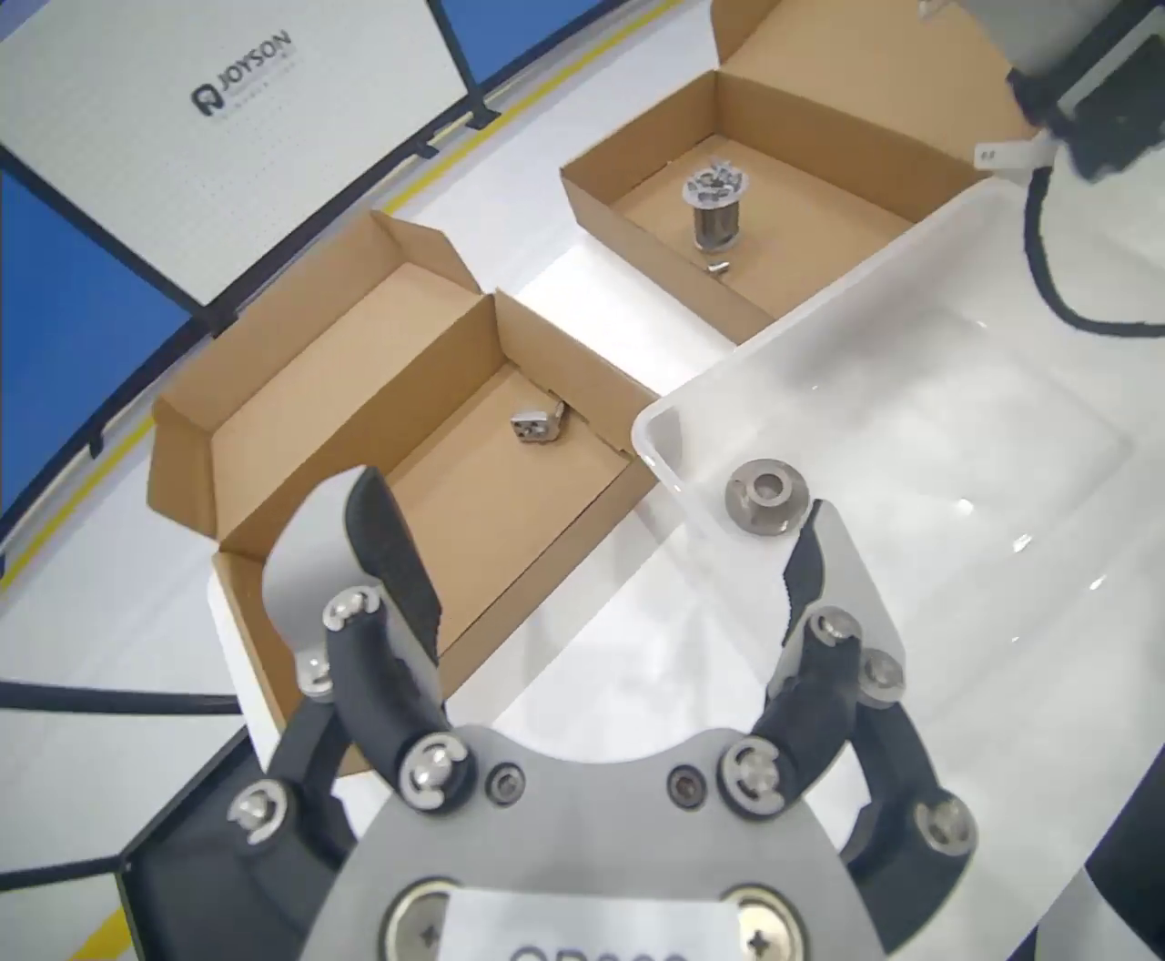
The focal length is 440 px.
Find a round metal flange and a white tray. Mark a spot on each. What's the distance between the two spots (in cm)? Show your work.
Round metal flange: pixel (766, 495), depth ~ 29.4 cm
White tray: pixel (985, 449), depth ~ 27.6 cm
Offset in the image plane ~ 14.7 cm
Depth offset = 29.4 - 27.6 = 1.8 cm
Distance = sqrt(offset in the image plane**2 + depth offset**2) = sqrt(14.7**2 + 1.8**2) = 14.8 cm
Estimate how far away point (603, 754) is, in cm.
26.8
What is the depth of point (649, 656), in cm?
28.4
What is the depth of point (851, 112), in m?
0.345
